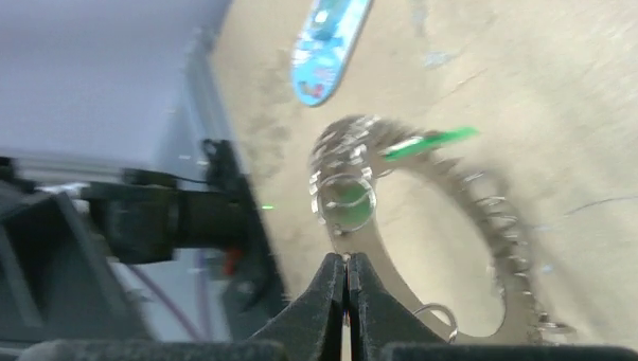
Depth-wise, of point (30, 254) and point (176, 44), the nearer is point (30, 254).
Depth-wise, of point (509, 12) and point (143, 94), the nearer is point (509, 12).
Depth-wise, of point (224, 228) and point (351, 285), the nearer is point (351, 285).
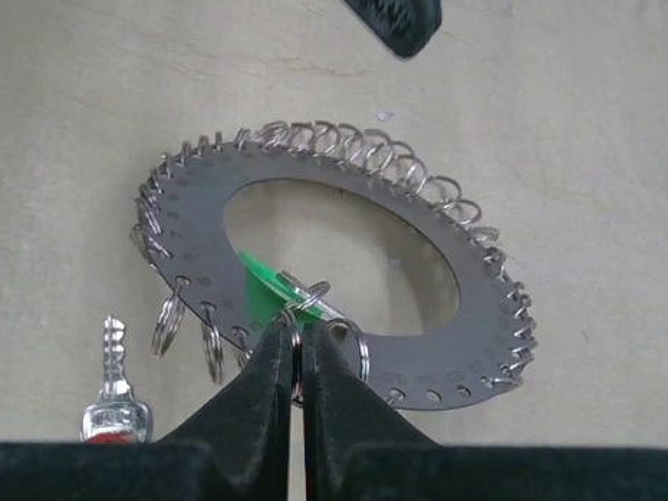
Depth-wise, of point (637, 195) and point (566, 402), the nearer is point (566, 402).
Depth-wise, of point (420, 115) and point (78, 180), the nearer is point (78, 180).
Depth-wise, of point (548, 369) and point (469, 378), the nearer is point (469, 378).
